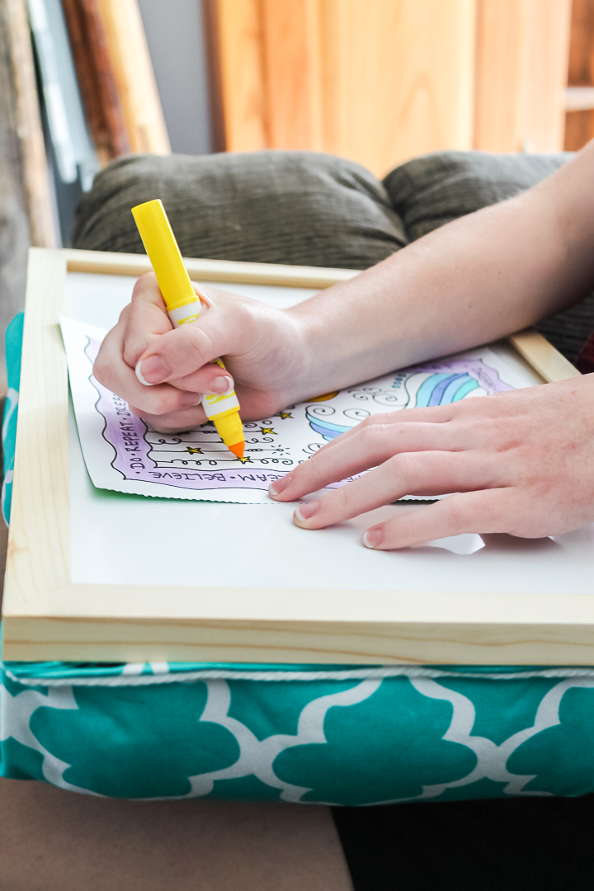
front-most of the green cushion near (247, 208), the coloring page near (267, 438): The coloring page.
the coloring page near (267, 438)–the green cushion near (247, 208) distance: 33 cm.
